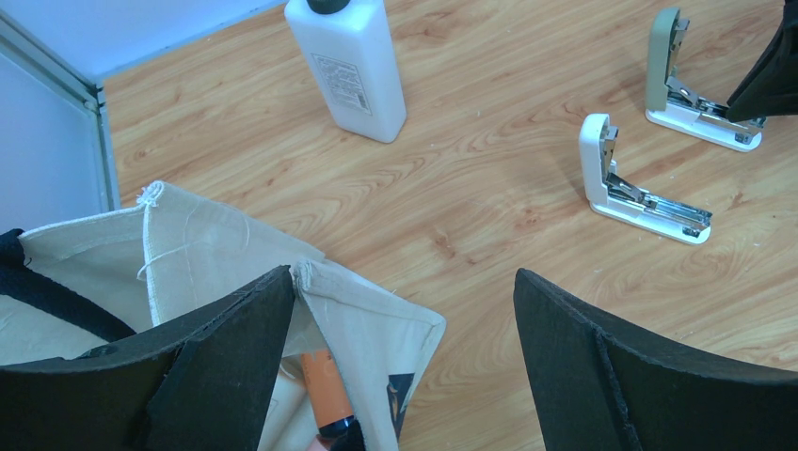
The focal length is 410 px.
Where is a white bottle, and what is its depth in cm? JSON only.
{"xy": [339, 27], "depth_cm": 31.3}
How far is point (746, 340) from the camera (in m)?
0.342
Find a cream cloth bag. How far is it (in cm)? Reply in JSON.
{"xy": [89, 253], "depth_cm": 17.2}
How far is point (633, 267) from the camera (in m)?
0.375
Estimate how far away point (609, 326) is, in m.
0.093
